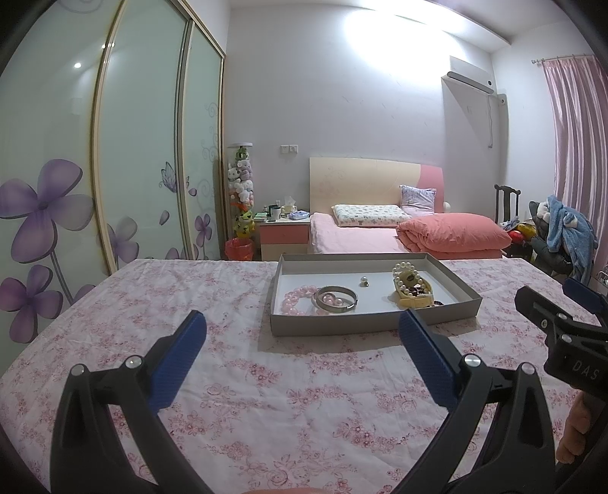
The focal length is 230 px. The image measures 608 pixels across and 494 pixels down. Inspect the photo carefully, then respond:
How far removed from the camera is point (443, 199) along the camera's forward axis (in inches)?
86.75

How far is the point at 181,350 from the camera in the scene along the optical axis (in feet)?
0.248

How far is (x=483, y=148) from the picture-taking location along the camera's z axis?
2.082 metres

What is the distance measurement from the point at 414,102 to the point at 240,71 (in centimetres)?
185.9

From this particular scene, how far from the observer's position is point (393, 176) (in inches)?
84.71

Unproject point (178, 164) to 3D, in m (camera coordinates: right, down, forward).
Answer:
(-0.834, -0.556, 1.329)

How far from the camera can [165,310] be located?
0.322 meters

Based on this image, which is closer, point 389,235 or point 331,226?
point 389,235

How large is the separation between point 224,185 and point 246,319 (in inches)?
86.09

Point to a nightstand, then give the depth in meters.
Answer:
(283, 236), 2.046 meters

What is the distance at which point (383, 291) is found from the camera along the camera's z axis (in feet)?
1.274

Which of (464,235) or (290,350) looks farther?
(464,235)

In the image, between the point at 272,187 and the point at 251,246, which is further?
the point at 272,187

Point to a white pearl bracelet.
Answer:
(406, 275)

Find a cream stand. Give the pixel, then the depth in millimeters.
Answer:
(414,301), 321 millimeters

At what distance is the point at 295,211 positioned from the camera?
7.148 ft

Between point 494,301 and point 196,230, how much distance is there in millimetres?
1794

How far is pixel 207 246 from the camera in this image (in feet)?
6.167

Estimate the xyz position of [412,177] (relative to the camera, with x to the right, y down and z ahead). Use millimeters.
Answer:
(1122, -731, 2152)

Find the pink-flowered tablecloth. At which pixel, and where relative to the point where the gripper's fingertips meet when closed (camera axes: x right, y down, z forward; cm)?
[265,398], offset (-3.7, 11.2, 6.2)

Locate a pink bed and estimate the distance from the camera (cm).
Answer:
[361,236], 165.8 cm

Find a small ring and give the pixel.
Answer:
[364,282]

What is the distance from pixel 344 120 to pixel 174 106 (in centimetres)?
156.1
